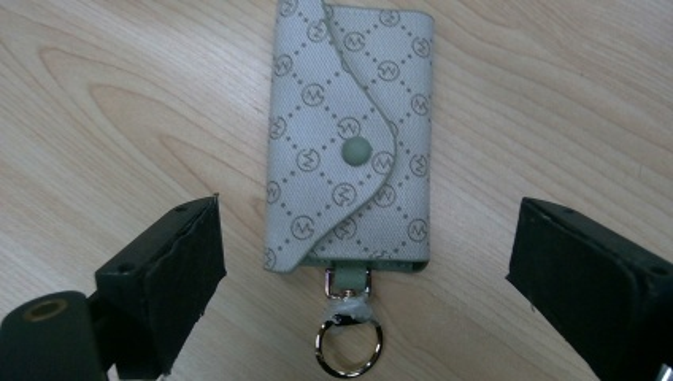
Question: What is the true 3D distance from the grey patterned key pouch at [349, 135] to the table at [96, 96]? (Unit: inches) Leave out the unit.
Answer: 4.6

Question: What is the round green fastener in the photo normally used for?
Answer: Keeping a flap closed

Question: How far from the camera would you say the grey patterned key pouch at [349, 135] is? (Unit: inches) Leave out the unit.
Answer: 4.9

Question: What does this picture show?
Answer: A grey patterned pouch with a green snap and a metal ring lies on a light wood-grain surface between two black gripper jaws.

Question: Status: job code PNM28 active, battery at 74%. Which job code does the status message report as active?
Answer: The active job code is PNM28.

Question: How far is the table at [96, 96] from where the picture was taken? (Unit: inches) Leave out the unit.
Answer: 5.9

